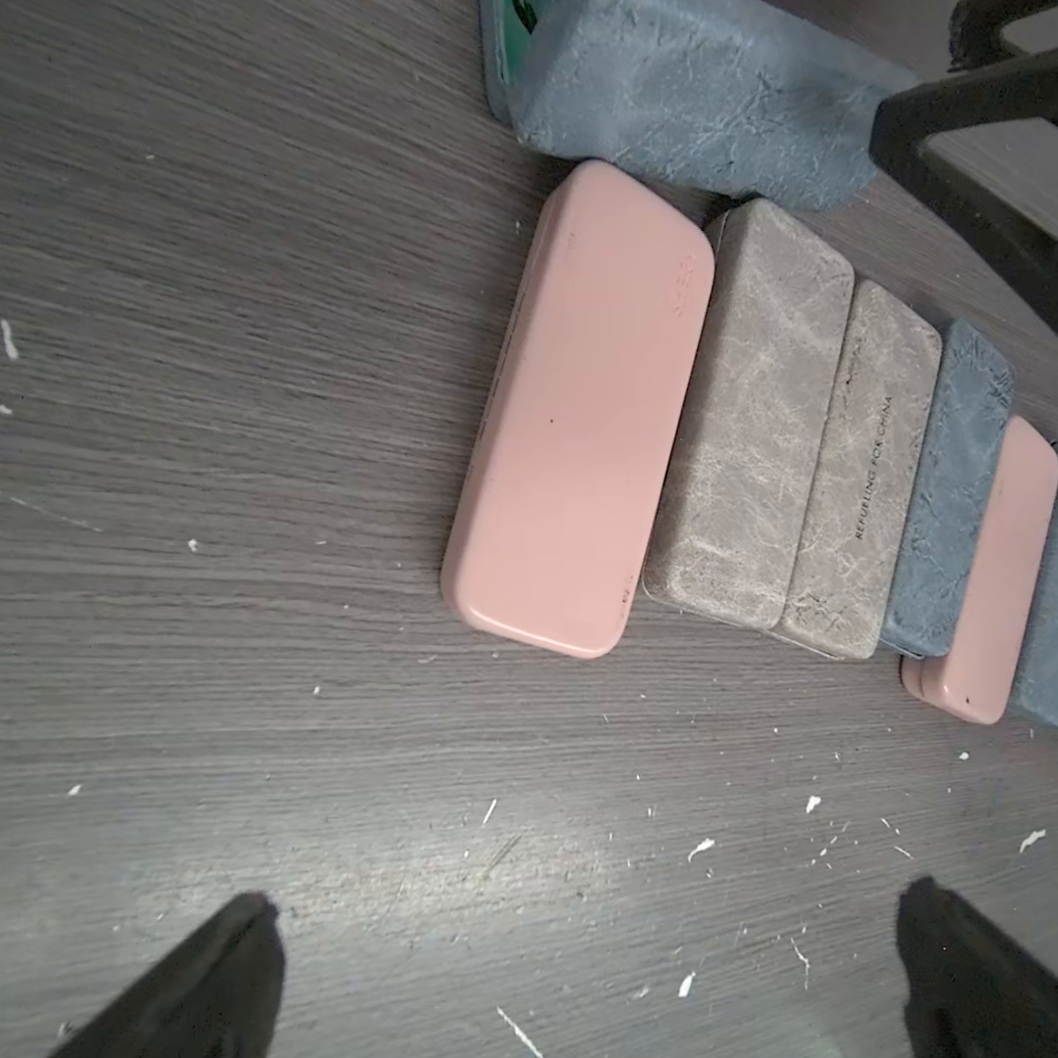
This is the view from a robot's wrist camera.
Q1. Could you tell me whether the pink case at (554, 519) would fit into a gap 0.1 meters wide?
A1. yes

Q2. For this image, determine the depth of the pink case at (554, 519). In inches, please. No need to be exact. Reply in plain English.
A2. In this image, the depth of the pink case at (554, 519) is roughly 9 inches.

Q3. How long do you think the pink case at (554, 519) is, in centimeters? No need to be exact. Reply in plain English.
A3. End to end, the pink case at (554, 519) spans about 16 centimeters.

